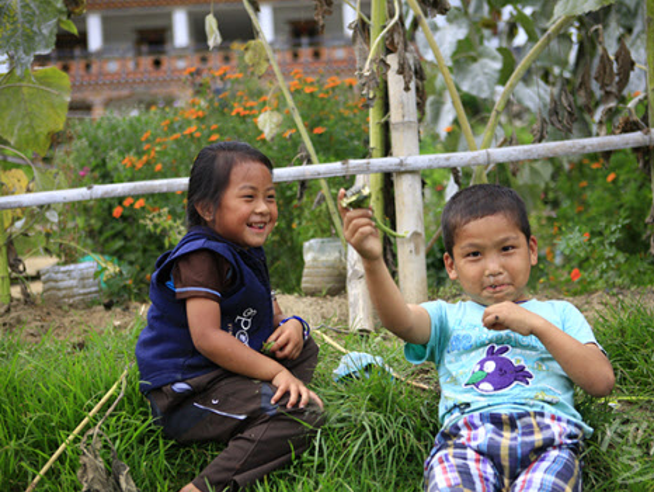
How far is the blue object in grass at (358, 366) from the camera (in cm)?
227.5
